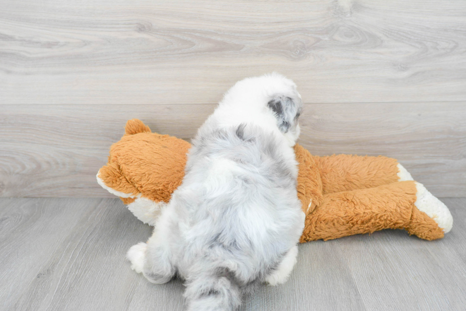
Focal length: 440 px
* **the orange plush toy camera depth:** 66.1cm
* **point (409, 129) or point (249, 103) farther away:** Point (409, 129)
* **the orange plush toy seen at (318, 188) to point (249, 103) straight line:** 16.7cm
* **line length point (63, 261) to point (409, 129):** 58.9cm
